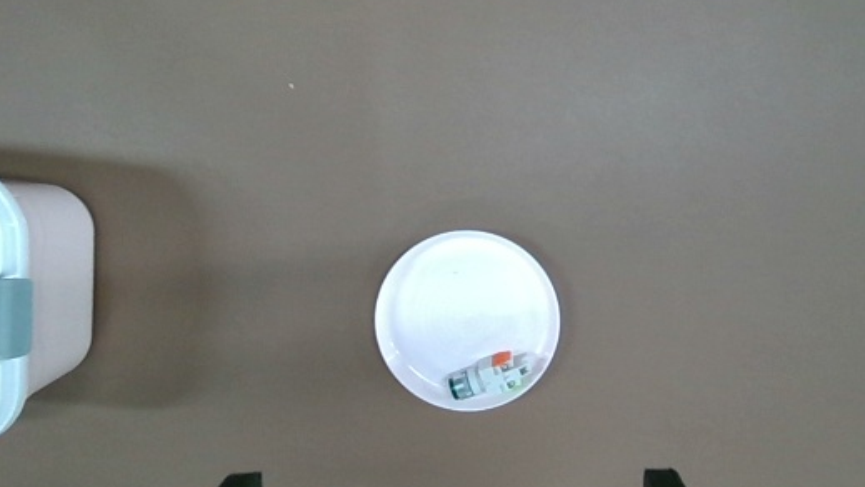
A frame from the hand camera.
width of the plate located at (465,299) in scene (cm) ... 18
depth reading for the plate located at (465,299) (cm) ... 66
